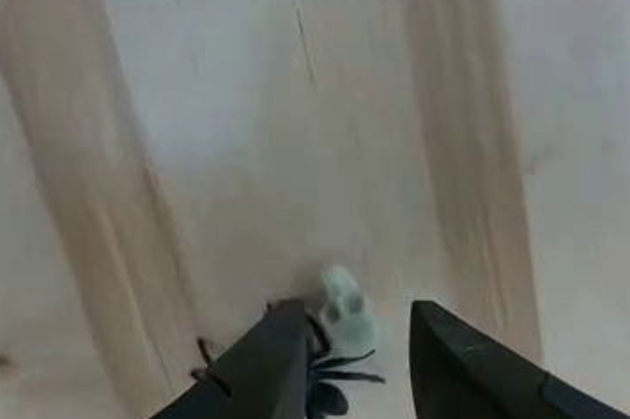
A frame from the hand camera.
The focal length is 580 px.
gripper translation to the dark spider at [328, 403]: 0.8 centimeters left, 2.7 centimeters down, 1.4 centimeters forward
